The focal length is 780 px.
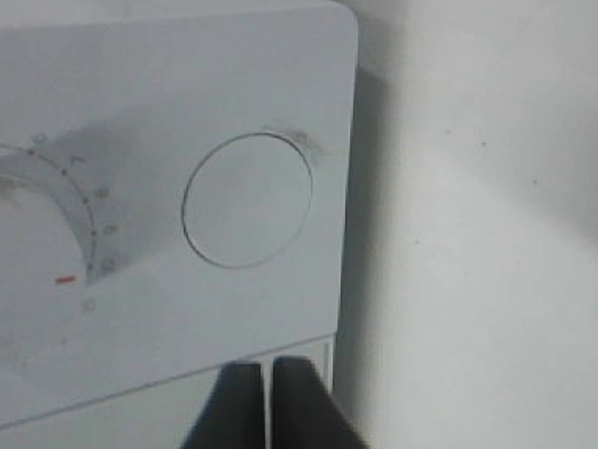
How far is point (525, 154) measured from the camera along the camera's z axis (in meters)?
0.169

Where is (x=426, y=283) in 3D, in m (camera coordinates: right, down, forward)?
(0.032, 0.015, 0.203)

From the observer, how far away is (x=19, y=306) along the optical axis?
0.509ft

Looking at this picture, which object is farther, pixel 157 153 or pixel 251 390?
pixel 157 153

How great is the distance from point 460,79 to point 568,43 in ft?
0.106

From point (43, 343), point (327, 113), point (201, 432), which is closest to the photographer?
point (201, 432)

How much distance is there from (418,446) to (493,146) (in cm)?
8.5

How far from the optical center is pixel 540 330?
0.557 feet

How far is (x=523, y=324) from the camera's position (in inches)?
6.85

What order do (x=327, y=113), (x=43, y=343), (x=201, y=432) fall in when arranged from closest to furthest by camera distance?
(x=201, y=432)
(x=43, y=343)
(x=327, y=113)

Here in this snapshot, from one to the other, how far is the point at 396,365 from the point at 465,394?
0.028m

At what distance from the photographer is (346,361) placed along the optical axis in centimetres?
24.3

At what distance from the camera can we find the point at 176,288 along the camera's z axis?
7.50 inches

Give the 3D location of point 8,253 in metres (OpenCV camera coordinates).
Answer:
(-0.056, 0.006, 0.150)

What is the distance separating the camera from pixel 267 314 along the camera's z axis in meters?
0.207

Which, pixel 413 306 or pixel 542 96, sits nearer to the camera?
pixel 542 96

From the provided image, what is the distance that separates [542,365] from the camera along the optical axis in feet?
0.559

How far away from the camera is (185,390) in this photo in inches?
8.08

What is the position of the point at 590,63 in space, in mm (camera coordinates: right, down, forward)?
(55, -30, 152)

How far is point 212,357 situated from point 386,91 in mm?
84

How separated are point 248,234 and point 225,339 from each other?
3.0 centimetres

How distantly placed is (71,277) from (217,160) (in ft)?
0.146
